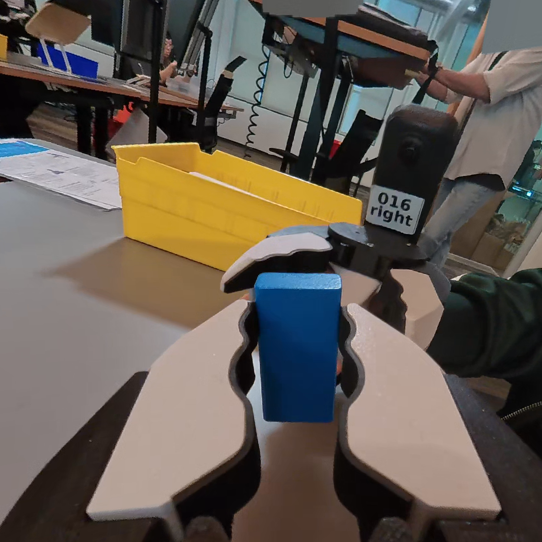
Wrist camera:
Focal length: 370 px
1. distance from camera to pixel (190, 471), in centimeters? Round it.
It's roughly 7 centimeters from the lens.
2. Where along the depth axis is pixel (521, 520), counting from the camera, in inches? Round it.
Somewhere near 2 inches.
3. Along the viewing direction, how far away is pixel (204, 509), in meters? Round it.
About 0.06 meters.
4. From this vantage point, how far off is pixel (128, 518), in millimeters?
Roughly 58 millimeters.
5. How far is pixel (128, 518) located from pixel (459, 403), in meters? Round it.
My estimate is 0.07 meters.
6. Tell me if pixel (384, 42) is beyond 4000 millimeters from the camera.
nope
